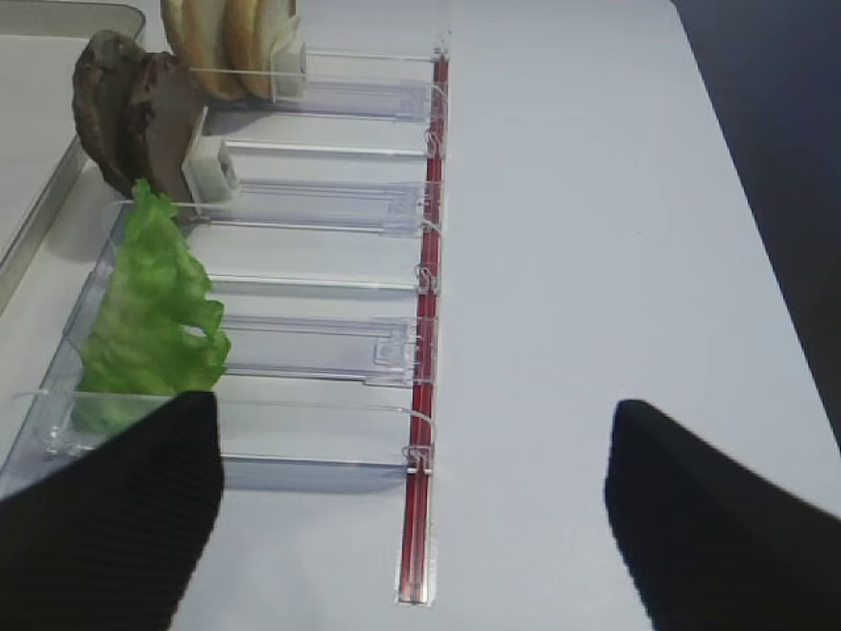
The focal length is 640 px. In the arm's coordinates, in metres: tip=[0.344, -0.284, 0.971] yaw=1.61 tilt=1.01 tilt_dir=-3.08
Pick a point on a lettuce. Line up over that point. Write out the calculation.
Lettuce: pixel (151, 317)
Going straight down, the gripper lands at: (439, 611)
Error right in the picture ≈ -0.119 m
Error up in the picture ≈ 0.104 m
Picture right, in the arm's axes = (cos(yaw), sin(yaw)) = (cos(1.61), sin(1.61)) = (-0.039, 0.999)
Picture up, in the arm's axes = (-sin(yaw), cos(yaw)) = (-0.999, -0.039)
Move = error right × picture right + error up × picture up = -0.119 × (-0.039, 0.999) + 0.104 × (-0.999, -0.039) = (-0.099, -0.123) m
Goal = tip + move = (0.344, -0.284) + (-0.099, -0.123) = (0.245, -0.407) m
Distance to move = √((-0.099)² + (-0.123)²) = 0.158 m
Lined up to begin with (within 0.02 m)? 0.158 ≥ 0.02, so no
